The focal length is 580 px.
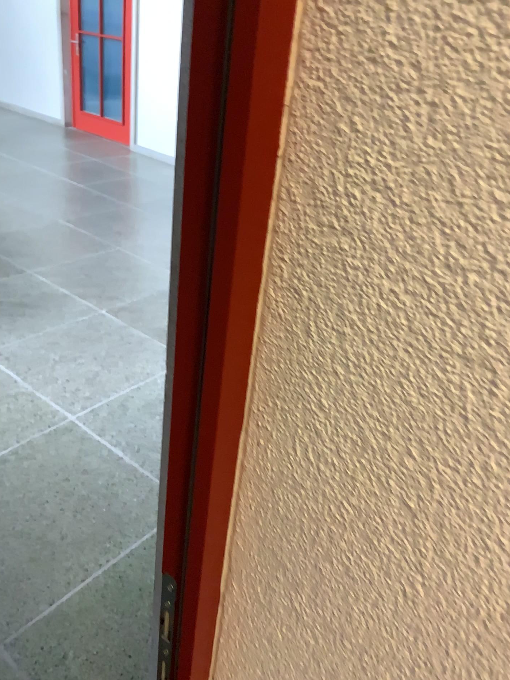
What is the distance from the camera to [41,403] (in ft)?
8.05

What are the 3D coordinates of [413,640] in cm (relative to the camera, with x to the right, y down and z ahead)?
(10, 19, 37)

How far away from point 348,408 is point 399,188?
0.13 metres

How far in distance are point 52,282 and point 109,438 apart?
1.52 meters

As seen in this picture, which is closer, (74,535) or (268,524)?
(268,524)

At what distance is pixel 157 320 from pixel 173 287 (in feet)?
9.46

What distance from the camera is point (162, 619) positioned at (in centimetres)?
62

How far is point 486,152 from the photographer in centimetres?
25

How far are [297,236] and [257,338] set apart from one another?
81 mm

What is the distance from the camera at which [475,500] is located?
0.31 metres

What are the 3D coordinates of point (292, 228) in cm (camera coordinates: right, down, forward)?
(2, -6, 33)

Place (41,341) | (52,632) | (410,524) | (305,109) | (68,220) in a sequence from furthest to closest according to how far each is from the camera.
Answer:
(68,220) > (41,341) > (52,632) > (410,524) > (305,109)

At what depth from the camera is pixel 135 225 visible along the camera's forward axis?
175 inches

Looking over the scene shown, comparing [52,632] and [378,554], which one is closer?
[378,554]

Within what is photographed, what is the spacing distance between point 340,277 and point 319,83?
0.33 ft

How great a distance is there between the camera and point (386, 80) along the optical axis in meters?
0.27

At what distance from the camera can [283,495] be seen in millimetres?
417

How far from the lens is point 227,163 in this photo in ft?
1.01

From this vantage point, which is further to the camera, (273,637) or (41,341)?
(41,341)

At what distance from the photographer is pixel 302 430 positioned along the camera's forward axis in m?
0.38

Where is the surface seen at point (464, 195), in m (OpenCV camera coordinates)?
(0.10, -0.07, 0.26)

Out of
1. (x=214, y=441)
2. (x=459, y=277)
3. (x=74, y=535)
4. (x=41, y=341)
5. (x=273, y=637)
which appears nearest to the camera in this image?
(x=459, y=277)

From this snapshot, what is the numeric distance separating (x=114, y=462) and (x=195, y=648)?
5.79ft
